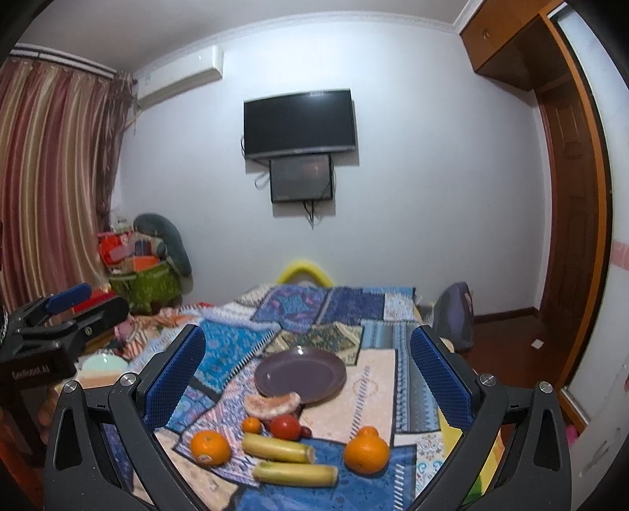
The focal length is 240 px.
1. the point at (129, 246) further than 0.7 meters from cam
Yes
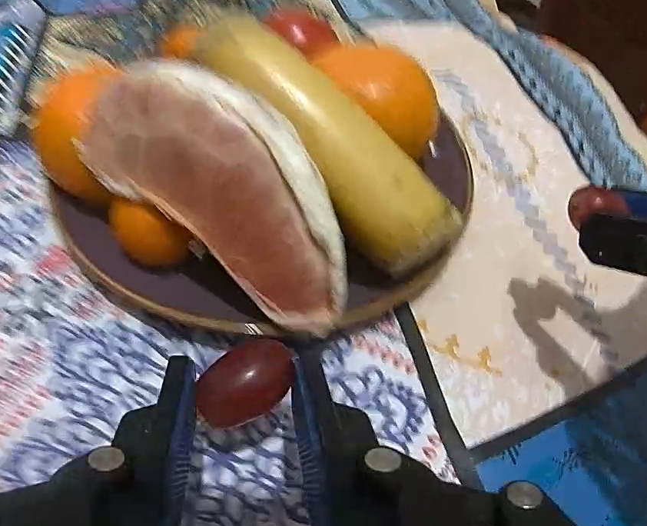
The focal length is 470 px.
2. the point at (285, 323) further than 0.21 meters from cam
No
